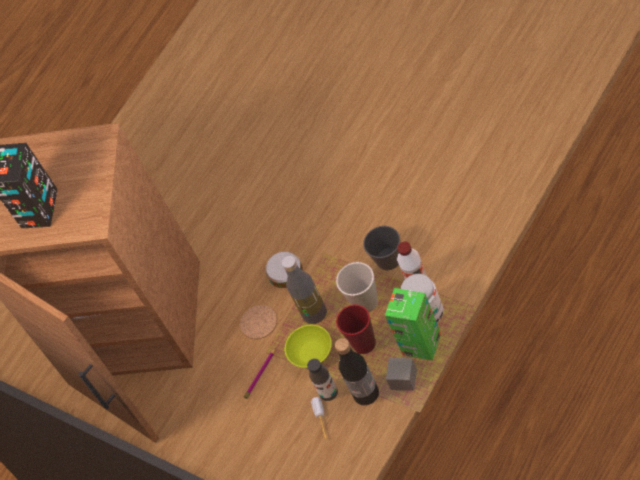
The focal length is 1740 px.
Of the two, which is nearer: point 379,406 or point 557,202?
point 379,406

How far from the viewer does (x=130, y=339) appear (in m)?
3.902

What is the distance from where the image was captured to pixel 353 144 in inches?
166.54

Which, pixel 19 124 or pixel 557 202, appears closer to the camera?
pixel 557 202

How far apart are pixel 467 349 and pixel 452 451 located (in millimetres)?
313

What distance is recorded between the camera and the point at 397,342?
383.6cm

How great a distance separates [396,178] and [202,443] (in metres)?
0.790

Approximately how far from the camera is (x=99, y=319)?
3.952 metres

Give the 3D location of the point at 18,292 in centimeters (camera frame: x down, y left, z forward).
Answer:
(10.6, 61.1, 352.3)

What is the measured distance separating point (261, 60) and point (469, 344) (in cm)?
103.8

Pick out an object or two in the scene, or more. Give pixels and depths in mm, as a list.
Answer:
- bottle (304, 292): 3873 mm
- box (413, 324): 3729 mm

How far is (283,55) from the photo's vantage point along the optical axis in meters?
4.433

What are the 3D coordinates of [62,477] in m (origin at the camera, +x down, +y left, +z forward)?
(0.584, 0.633, 4.271)

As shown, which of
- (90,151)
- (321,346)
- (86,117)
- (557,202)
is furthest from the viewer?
(86,117)

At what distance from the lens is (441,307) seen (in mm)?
3894

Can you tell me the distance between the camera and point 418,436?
4.765 m

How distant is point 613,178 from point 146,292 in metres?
1.813

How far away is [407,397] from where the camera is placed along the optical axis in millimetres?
3829
